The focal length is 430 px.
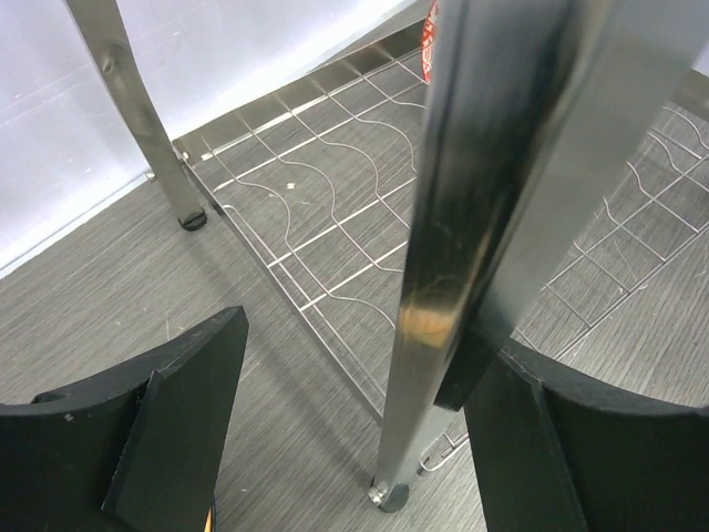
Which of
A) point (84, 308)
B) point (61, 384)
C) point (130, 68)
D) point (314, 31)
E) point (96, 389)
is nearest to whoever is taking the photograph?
point (96, 389)

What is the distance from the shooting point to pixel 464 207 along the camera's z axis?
0.060m

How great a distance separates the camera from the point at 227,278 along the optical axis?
1.127 feet

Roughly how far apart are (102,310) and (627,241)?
1.378 ft

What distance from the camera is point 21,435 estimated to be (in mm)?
49

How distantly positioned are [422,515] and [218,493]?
125mm

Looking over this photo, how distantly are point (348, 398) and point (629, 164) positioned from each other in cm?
32.8

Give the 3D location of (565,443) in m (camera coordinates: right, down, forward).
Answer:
(0.035, 0.029, 0.071)

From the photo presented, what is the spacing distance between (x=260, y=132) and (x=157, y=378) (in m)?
0.381

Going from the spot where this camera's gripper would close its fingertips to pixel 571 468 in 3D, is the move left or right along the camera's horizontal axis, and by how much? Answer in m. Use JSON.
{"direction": "right", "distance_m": 0.037}

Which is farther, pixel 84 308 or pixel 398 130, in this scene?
pixel 398 130

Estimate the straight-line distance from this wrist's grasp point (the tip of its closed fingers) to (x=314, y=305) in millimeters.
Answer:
183

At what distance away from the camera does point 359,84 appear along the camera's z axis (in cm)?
46.1

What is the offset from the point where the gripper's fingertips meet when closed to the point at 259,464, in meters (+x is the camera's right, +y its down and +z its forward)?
(-0.058, 0.107, 0.124)

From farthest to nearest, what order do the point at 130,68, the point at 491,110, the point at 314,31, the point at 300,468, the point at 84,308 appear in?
the point at 314,31, the point at 84,308, the point at 300,468, the point at 130,68, the point at 491,110

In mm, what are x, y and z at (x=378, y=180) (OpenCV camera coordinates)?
(21, -79, 391)

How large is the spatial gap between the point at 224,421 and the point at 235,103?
40.8cm

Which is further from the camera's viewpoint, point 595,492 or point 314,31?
point 314,31

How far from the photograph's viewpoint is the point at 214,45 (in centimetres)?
40.5

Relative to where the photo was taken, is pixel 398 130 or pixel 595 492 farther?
pixel 398 130

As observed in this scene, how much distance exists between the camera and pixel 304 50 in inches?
19.26

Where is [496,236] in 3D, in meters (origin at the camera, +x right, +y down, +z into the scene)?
(0.020, -0.004, 0.061)

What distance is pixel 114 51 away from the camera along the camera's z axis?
21.7 cm

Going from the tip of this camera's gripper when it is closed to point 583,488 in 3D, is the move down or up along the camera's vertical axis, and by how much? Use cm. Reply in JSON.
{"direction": "down", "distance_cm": 1.7}

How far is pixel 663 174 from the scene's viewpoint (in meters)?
0.384

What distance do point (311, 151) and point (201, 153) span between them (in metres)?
0.106

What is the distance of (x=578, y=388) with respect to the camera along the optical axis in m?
0.080
